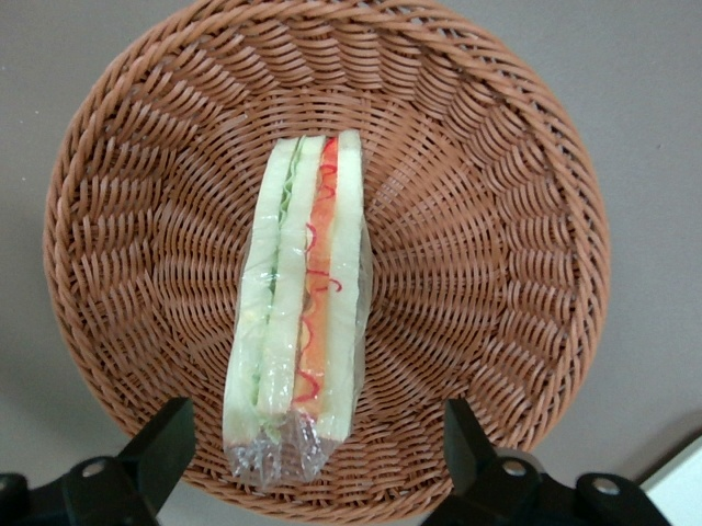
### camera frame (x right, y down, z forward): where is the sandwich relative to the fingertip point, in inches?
[-0.4, -1.4, 0.3]

